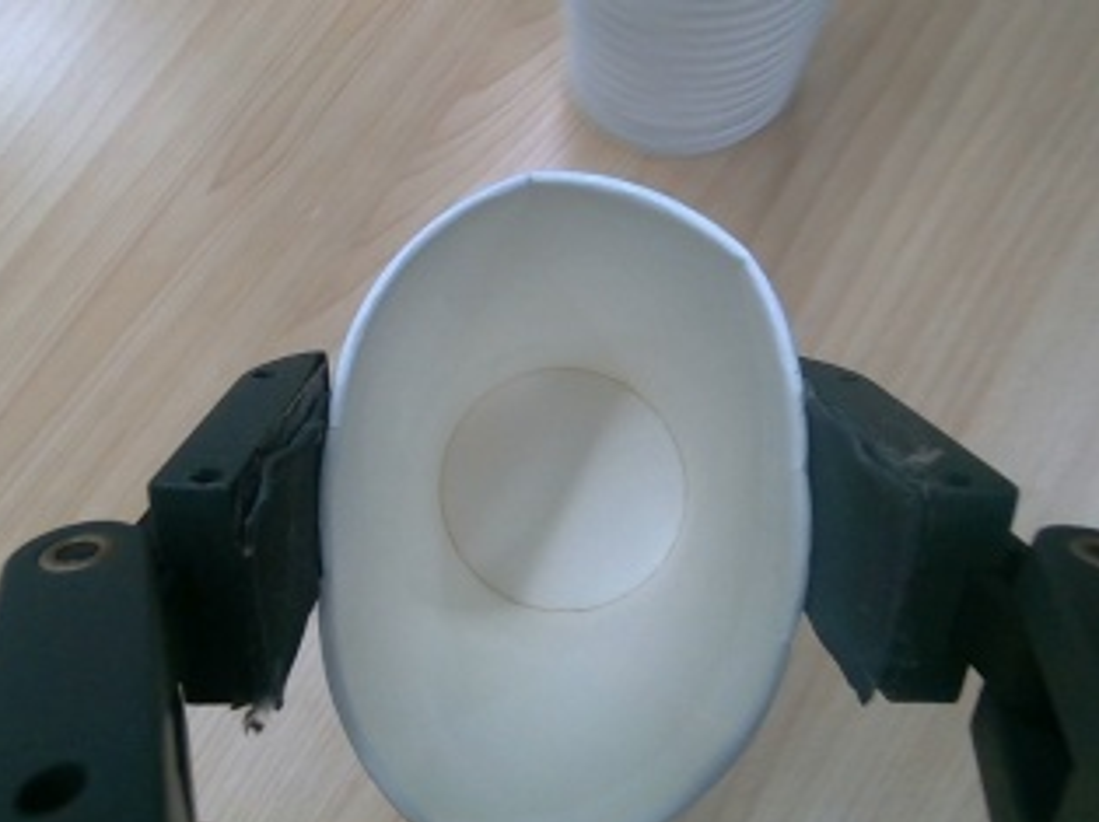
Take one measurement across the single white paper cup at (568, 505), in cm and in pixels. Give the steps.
True size ≈ 6.1 cm
Endpoints: (323, 505), (806, 505)
Size in the image = 806 - 323 = 483 px
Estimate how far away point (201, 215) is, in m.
0.249
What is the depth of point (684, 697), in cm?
9.9
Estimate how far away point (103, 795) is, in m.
0.048
